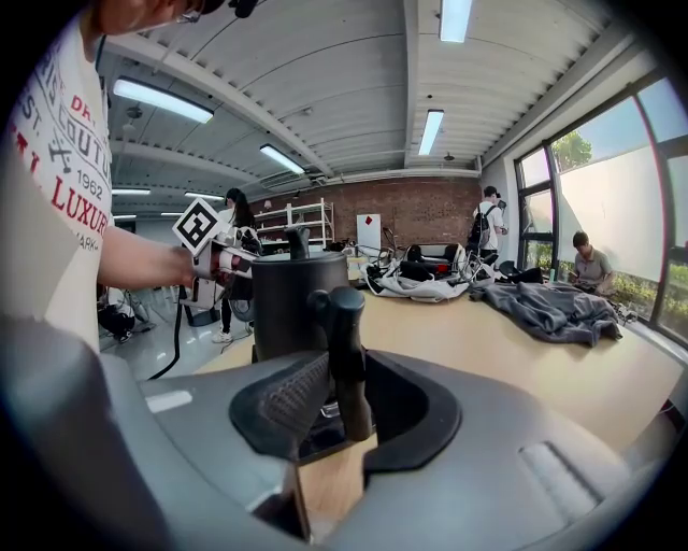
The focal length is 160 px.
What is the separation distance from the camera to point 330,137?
238.8cm

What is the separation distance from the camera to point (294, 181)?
3785 millimetres

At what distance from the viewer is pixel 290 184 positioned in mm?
3898

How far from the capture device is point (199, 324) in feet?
5.45

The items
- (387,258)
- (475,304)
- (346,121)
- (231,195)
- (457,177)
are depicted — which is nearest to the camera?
(475,304)

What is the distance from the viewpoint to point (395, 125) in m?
2.03

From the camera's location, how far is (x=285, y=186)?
3.96 m

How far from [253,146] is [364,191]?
8.677ft

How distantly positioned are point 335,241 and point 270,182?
94.45 inches

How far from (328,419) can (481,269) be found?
669mm

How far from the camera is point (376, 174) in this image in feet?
10.96

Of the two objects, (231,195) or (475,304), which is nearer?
(475,304)

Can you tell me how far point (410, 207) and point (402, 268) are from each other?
364.9 centimetres

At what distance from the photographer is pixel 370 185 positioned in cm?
369.3

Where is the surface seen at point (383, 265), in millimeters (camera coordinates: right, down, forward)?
(186, -34, 805)

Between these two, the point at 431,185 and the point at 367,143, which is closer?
the point at 367,143

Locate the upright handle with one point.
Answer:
(346,345)

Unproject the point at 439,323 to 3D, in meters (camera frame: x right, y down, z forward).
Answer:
(0.214, 0.118, 0.335)
